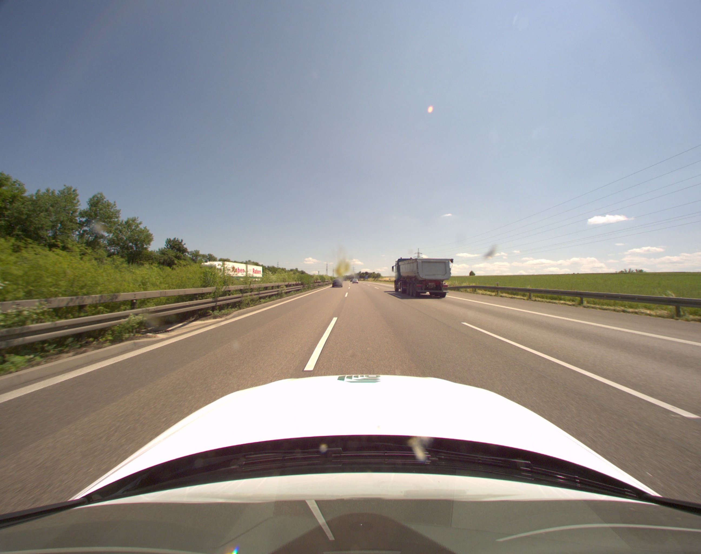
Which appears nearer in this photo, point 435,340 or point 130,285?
point 435,340

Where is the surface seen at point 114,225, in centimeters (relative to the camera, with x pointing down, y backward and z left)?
(-642, -3436, 3155)

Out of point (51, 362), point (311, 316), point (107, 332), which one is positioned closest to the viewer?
point (51, 362)

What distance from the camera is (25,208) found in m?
24.7

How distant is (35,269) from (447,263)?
747 inches

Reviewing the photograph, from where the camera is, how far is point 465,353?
5155mm

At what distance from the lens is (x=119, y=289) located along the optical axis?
6550 millimetres

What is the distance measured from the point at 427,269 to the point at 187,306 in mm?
14825

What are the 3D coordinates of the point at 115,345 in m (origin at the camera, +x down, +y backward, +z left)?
(1.46, -5.58, 5.10)

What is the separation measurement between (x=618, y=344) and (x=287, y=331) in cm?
787

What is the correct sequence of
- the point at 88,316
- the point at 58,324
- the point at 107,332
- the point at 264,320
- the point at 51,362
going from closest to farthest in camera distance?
1. the point at 51,362
2. the point at 58,324
3. the point at 88,316
4. the point at 107,332
5. the point at 264,320

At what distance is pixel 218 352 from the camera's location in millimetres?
5457

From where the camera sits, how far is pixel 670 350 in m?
5.25

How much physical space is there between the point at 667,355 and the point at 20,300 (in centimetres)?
1177

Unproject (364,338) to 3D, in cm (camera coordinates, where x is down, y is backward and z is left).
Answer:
(156, -662, -22)

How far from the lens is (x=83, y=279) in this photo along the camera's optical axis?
573 cm

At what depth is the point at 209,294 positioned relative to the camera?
1044 centimetres

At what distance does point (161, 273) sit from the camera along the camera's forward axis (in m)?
8.65

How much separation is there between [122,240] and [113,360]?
4441cm

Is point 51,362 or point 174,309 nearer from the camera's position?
point 51,362

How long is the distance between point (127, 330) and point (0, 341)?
2458 mm

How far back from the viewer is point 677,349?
17.3 ft

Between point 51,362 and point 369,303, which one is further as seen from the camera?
point 369,303
